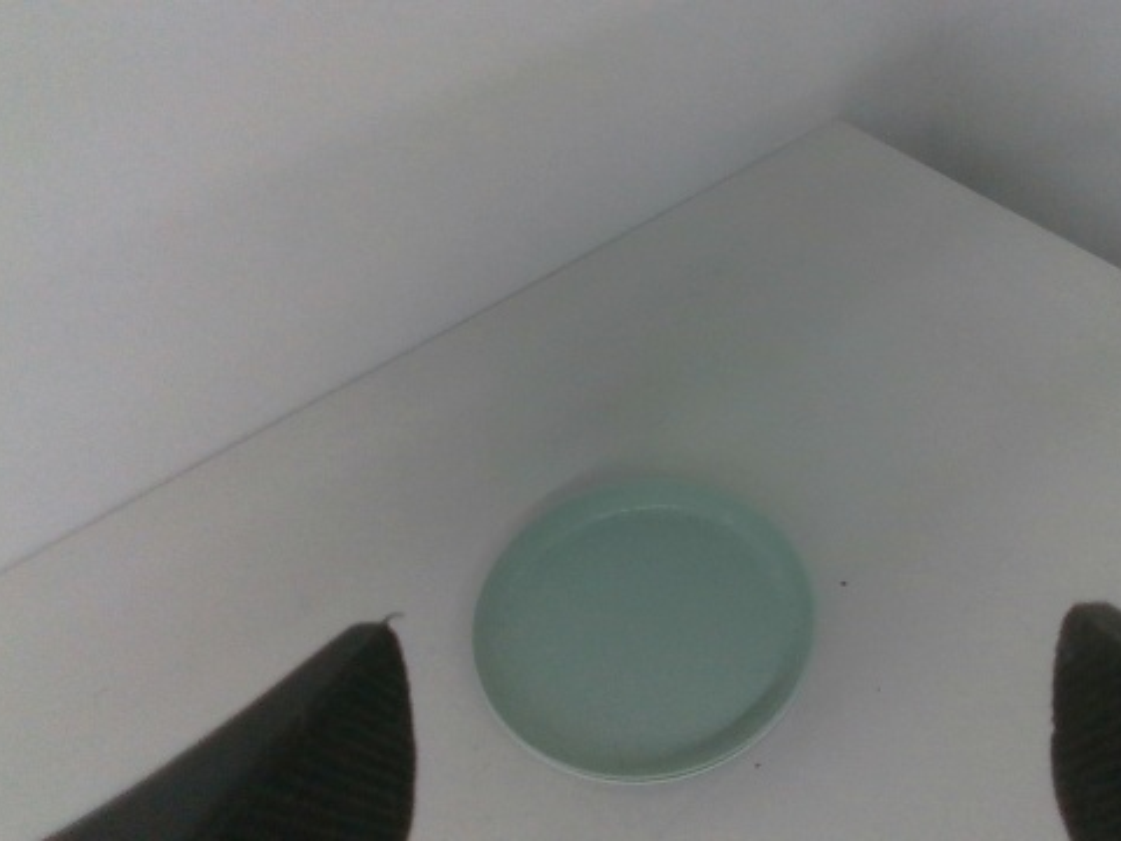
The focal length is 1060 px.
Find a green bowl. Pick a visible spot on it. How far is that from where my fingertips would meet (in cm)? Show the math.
Where the fingertips would meet: at (730, 696), depth ~ 11.9 cm
Green bowl: at (645, 610), depth ~ 62.2 cm
Ahead = object depth - fingertip depth = 62.2 - 11.9 = 50.3 cm
Right of the fingertips ~ -3.3 cm
Down from the fingertips ~ 8.1 cm
Straight-line distance = sqrt(ahead**2 + right**2 + down**2) = sqrt(50.3**2 + (-3.3)**2 + 8.1**2) = 51.1 cm
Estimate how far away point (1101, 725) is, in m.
0.106
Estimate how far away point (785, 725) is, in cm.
56.6
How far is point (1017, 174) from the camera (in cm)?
100.5
